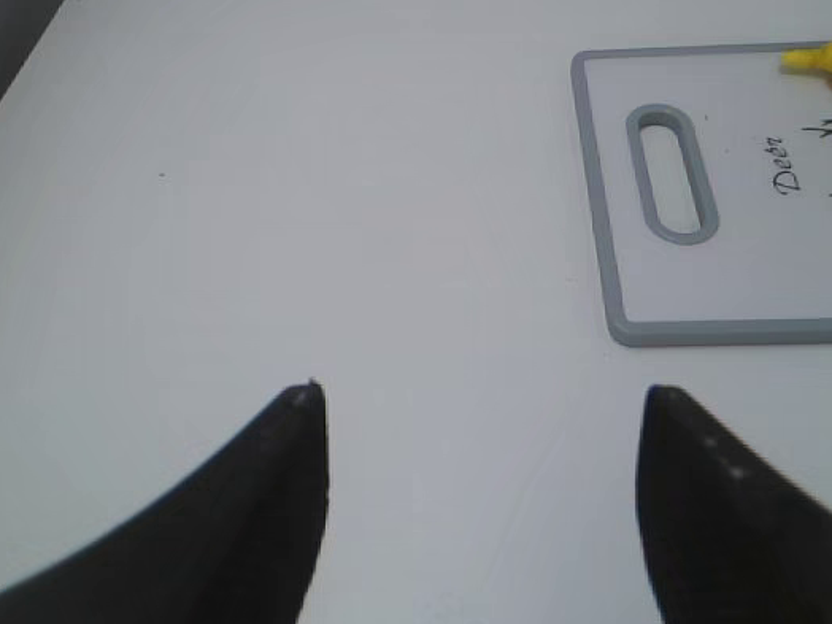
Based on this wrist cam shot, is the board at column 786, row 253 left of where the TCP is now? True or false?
False
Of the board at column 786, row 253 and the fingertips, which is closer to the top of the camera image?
The board at column 786, row 253
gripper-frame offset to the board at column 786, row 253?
Right by 6.5 inches / down by 3.1 inches / forward by 11.3 inches
